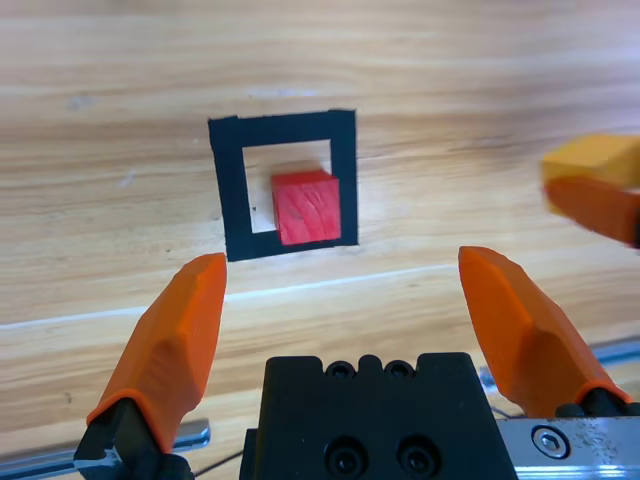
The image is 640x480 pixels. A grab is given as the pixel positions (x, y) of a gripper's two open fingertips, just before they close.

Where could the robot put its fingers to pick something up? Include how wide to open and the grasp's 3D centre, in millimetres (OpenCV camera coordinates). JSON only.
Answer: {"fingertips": [[259, 205], [345, 198]], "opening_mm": 62, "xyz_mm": [-11, -29, 281]}

